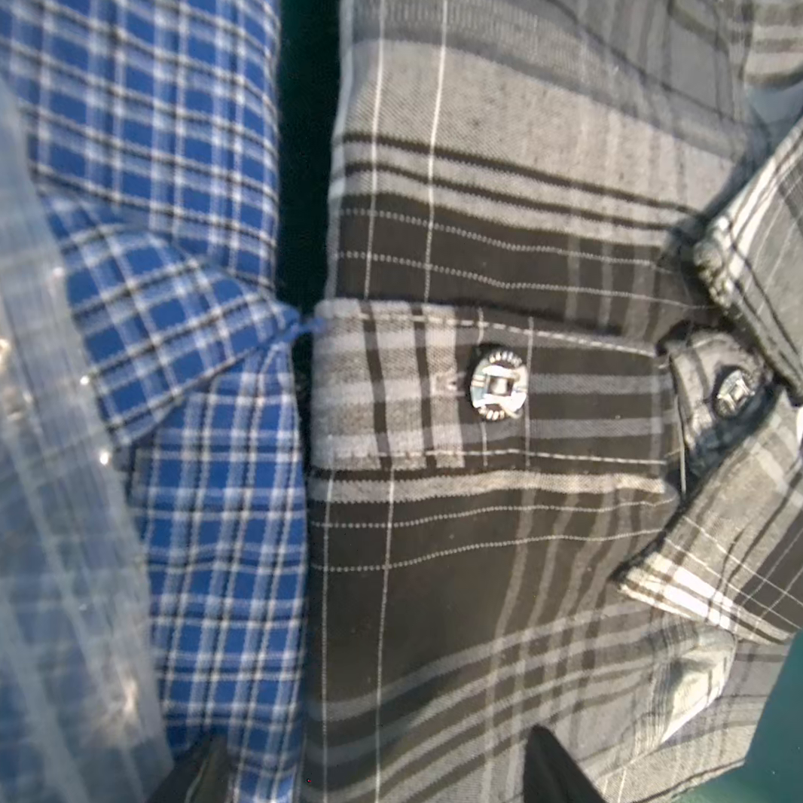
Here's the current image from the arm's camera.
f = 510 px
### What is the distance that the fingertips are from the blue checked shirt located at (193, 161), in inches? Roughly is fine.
About 4 in.

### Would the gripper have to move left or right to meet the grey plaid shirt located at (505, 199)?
Right.

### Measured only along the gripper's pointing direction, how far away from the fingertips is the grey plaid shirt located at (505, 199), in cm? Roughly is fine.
About 4 cm.

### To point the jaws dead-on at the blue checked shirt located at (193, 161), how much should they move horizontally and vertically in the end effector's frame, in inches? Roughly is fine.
1 in left, 3 in up.

